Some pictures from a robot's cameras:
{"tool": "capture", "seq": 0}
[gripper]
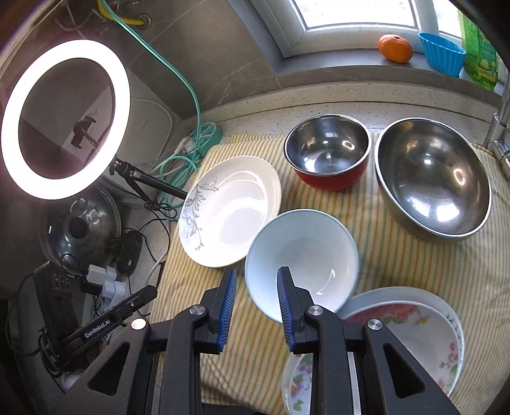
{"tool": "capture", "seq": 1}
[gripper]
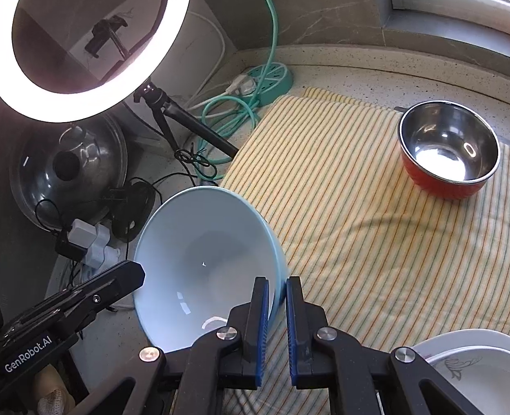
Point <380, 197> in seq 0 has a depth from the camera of 20.7 centimeters.
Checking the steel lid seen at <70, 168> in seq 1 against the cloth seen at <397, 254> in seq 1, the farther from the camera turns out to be the steel lid.
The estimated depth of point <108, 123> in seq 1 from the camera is 50.8 centimeters.
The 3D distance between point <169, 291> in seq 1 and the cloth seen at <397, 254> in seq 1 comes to 20.3 centimeters.
